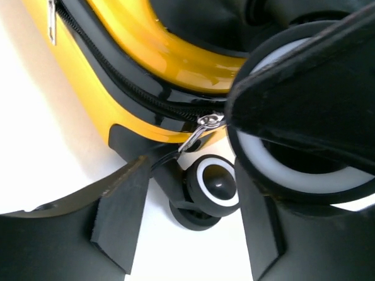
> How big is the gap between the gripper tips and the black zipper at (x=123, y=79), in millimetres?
60 millimetres
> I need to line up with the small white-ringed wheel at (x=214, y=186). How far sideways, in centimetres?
Right by 1.7 centimetres
